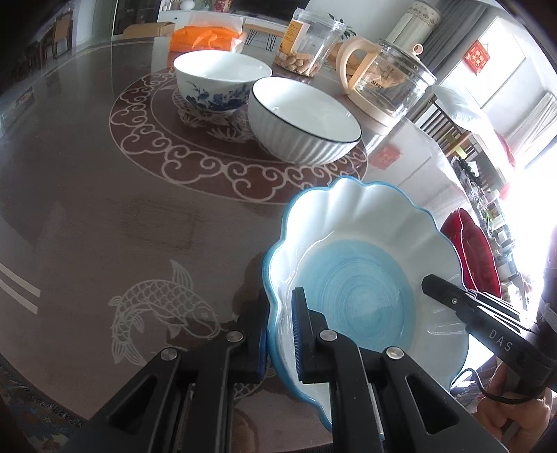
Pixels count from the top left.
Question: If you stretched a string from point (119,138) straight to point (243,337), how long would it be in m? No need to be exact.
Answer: 0.21m

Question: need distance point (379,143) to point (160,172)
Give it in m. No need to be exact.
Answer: 0.34m

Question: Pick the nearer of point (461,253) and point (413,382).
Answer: point (413,382)

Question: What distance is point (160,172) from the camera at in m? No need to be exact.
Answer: 0.15m

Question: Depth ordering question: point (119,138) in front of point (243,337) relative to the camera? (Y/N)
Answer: N

